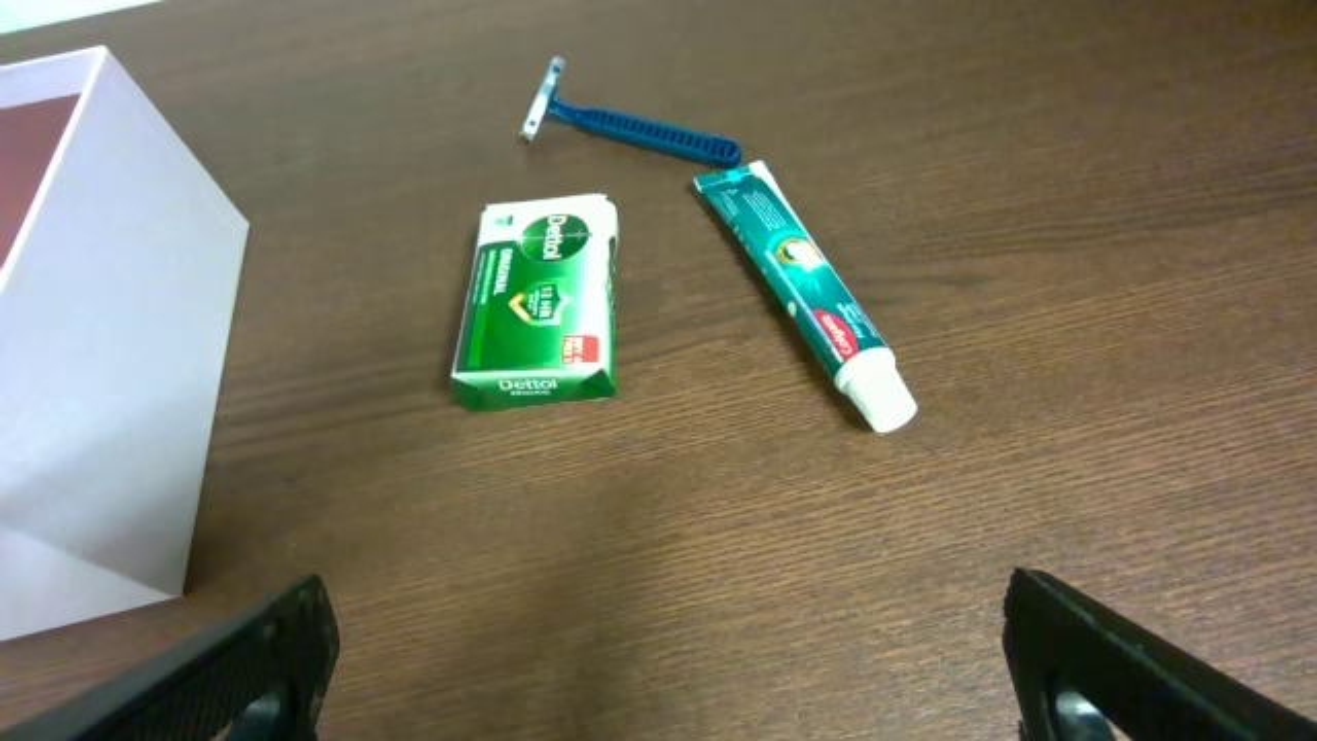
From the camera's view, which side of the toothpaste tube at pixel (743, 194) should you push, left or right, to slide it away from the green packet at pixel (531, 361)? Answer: left
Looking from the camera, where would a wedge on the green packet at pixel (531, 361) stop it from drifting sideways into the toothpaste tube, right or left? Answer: right
